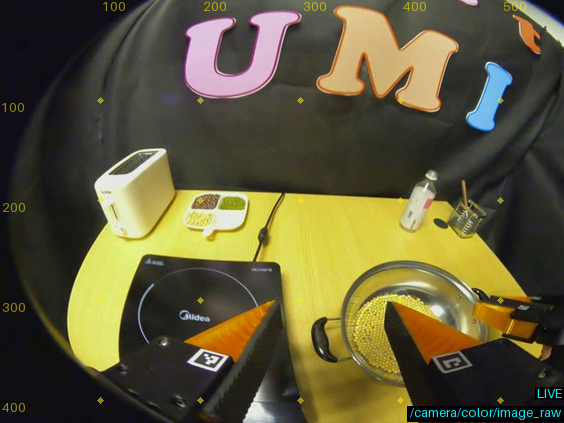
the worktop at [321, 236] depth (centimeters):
49.7
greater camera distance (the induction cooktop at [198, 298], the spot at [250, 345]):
induction cooktop at [198, 298]
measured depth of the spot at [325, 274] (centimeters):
40.6
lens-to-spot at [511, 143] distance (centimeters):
41.6
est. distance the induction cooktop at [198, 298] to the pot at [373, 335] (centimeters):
27.4
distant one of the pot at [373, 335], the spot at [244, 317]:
pot at [373, 335]
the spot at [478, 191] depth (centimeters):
58.6
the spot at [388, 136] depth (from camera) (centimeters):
49.7
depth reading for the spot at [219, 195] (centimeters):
59.3
